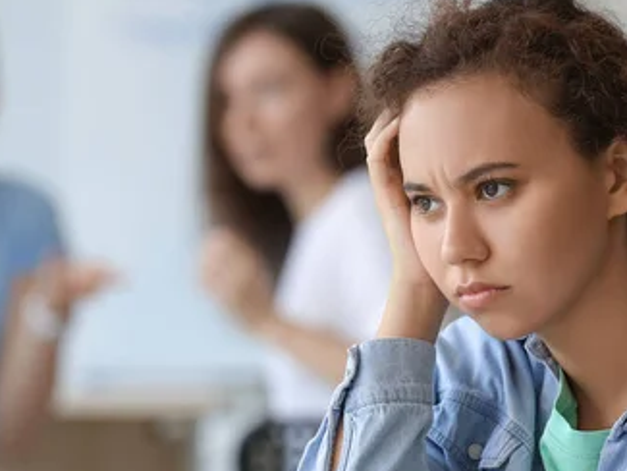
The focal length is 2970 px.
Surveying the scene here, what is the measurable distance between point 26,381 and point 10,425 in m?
0.11

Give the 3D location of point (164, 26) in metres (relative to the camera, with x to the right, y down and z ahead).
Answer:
(-0.41, -0.58, 8.19)

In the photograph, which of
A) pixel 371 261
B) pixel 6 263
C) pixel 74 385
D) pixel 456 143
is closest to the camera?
pixel 456 143

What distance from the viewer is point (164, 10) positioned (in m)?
8.18

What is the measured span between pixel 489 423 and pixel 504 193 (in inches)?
12.9

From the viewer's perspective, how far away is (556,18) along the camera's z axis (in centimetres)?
262

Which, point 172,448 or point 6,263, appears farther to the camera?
point 172,448

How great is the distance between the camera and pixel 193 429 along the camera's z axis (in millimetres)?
8139

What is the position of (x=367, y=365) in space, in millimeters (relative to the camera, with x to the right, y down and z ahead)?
(48, 115, 2623)

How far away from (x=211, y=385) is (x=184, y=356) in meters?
0.12

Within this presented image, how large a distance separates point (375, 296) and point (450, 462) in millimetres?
2610

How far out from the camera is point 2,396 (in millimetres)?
6691

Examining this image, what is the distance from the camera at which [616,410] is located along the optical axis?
2640mm

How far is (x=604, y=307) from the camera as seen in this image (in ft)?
8.50

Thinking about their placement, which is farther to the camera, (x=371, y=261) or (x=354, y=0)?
(x=354, y=0)

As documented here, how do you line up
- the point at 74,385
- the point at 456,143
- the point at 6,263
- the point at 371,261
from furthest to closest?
the point at 74,385
the point at 6,263
the point at 371,261
the point at 456,143

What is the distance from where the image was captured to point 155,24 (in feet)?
26.9

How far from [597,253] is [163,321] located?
567cm

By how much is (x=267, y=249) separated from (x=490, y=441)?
372cm

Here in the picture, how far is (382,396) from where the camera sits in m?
2.60

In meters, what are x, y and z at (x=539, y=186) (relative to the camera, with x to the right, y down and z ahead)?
(0.19, -0.04, 2.50)

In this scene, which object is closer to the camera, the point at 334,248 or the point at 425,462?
the point at 425,462

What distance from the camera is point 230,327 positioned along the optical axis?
321 inches
